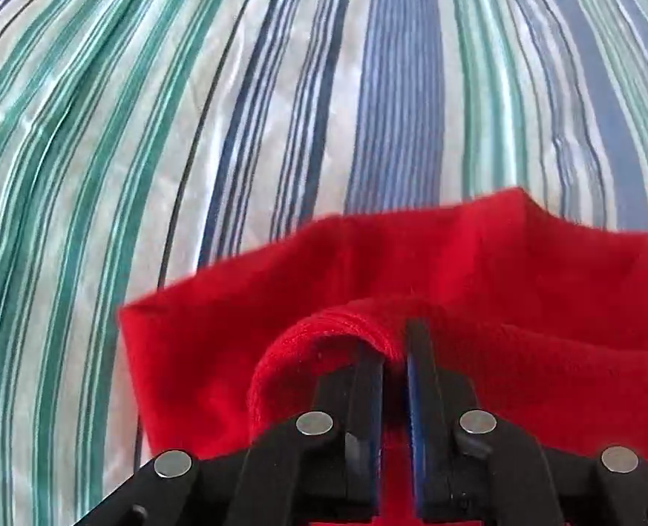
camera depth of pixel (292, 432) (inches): 3.1
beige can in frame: No.
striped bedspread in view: Yes.
